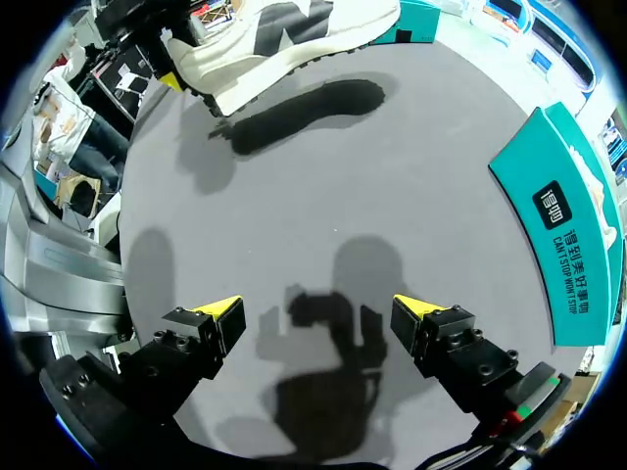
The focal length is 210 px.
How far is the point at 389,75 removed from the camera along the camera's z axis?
310 mm

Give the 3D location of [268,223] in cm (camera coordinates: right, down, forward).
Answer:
(-5.7, -0.2, 23.5)

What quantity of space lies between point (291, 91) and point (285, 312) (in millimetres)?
345

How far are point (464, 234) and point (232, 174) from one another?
312 mm

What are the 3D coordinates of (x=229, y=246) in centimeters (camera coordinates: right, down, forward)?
(-10.5, 2.5, 23.1)

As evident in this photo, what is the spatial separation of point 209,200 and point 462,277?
336mm

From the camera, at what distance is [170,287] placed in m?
0.220

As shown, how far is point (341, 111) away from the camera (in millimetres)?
282

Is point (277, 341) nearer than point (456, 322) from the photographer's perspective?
No

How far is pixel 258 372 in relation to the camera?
0.596 feet

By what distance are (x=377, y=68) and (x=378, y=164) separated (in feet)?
0.843

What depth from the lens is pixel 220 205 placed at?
249 millimetres

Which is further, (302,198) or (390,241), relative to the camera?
(302,198)

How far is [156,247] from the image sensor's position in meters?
0.240

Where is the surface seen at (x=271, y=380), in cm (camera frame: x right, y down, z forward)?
(-5.1, 17.1, 17.8)

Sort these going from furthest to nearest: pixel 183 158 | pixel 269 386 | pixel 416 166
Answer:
1. pixel 183 158
2. pixel 416 166
3. pixel 269 386

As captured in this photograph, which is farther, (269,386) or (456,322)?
(269,386)

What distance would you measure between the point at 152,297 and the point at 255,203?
211 mm

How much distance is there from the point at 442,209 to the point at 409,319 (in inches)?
7.12

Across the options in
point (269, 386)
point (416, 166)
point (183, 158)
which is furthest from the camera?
point (183, 158)

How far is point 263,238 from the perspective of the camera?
230 millimetres

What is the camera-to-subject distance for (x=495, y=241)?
0.200 m

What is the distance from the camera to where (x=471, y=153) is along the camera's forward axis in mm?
242
